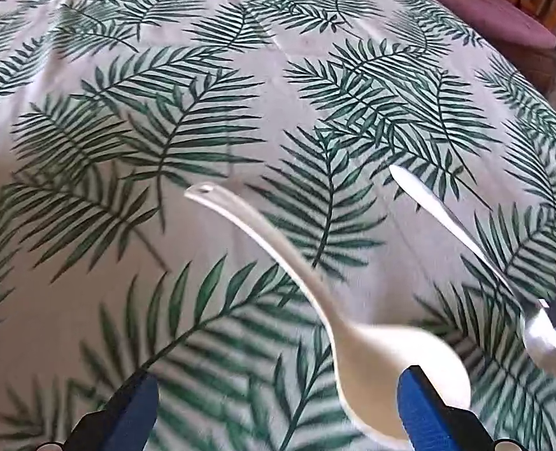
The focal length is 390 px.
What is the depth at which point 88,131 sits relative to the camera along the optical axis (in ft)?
0.761

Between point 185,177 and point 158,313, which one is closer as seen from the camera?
point 158,313

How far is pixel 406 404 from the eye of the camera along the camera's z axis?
0.347 ft

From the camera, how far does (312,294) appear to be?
180mm

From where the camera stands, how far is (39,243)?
181mm

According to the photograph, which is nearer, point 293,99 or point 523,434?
point 523,434

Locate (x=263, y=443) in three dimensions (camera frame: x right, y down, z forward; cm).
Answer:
(-0.6, 8.8, 14.1)

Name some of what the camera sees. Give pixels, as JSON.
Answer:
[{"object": "white spoon", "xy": [392, 374]}]

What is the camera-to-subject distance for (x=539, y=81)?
3.123 ft

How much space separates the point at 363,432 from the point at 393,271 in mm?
84

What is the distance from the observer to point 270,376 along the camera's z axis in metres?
0.158

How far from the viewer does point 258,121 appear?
0.822ft

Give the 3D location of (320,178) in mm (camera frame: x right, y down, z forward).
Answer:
(24, -28, 227)

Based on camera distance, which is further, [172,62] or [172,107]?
[172,62]

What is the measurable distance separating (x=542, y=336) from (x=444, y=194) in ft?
0.363

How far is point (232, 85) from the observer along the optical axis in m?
0.271

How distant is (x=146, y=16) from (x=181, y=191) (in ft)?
0.779

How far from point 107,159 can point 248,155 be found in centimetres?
8.6
